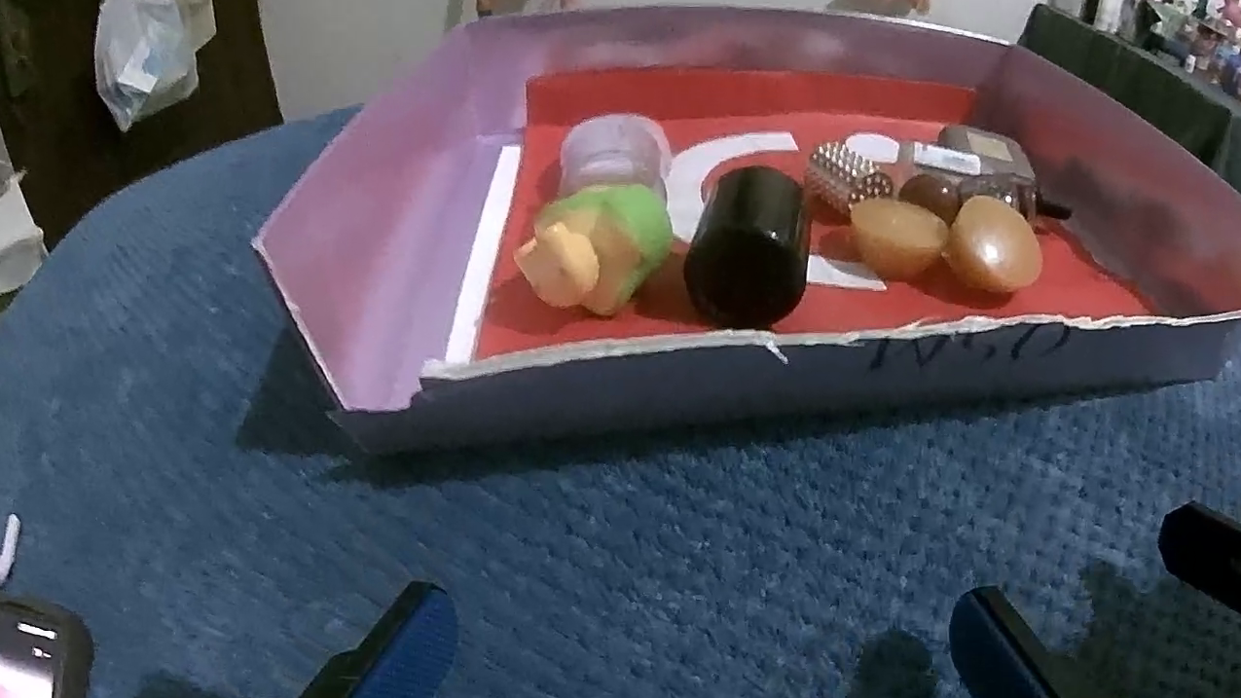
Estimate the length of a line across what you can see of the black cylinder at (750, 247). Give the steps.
Real size ≈ 3.2 cm
Endpoints: (691, 245), (808, 249)
Size in the image = √((808 - 691)² + (249 - 245)²) = 117 px
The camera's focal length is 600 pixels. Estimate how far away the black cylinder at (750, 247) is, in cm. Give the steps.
Distance from the camera = focal length · real size / size in the image = 600 · 3.2 / 117 = 16.4 cm
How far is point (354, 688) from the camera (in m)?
0.069
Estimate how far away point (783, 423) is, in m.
0.156
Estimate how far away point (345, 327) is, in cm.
13.3
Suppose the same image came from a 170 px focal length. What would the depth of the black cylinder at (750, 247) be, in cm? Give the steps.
Distance from the camera = focal length · real size / size in the image = 170 · 3.2 / 117 = 4.6 cm
